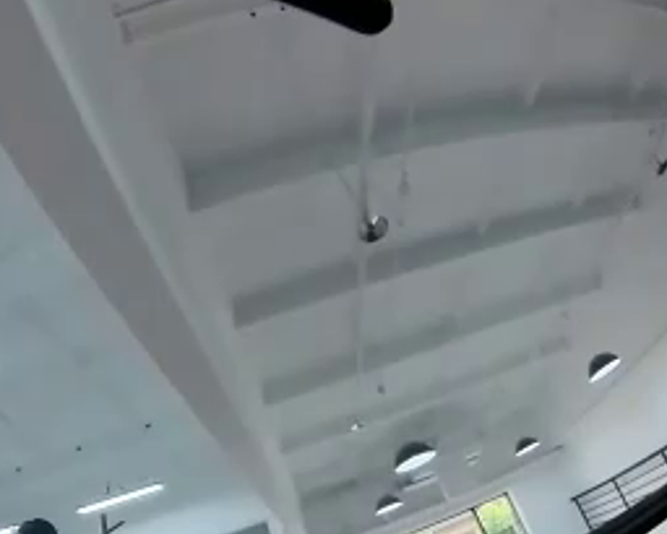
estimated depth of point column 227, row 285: 319 cm
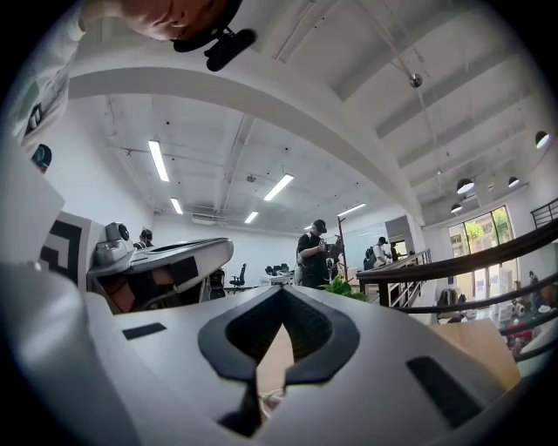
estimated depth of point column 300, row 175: 369 cm
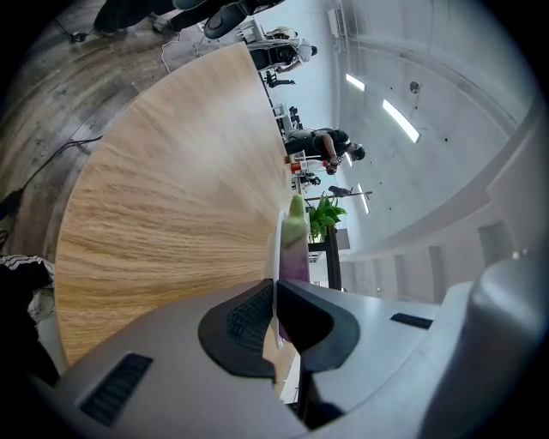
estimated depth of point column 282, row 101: 395 cm
